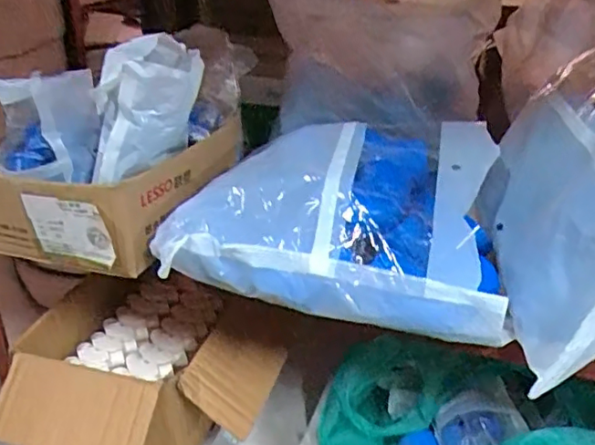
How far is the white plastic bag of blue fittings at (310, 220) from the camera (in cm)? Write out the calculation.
Opposite edges: (150, 244), (477, 244)
Physical size: about 33.9 cm
Size in pixels = 477 - 150 = 327 px
Focal length: about 600 px
Depth = focal length * physical size / size in pixels = 600 * 33.9 / 327 = 62.2 cm
